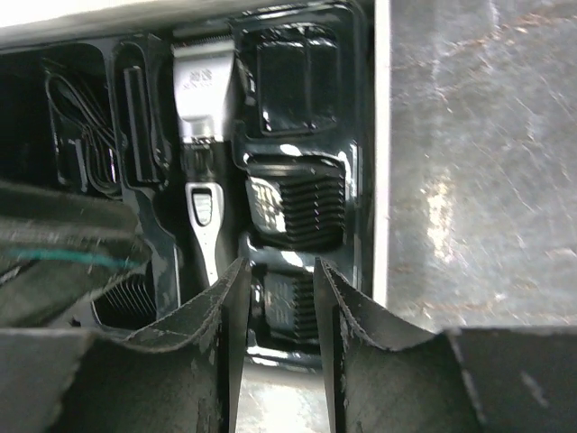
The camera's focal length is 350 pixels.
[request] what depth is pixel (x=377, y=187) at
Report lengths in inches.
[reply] 6.4 in
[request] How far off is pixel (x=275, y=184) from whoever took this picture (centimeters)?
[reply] 18.9 cm
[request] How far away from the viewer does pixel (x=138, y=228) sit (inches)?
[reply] 6.5 in
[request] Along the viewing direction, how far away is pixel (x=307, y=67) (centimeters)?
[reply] 18.1 cm
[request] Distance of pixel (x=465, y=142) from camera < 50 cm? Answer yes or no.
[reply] yes
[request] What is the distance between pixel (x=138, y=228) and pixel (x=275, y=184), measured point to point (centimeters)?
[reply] 7.2 cm
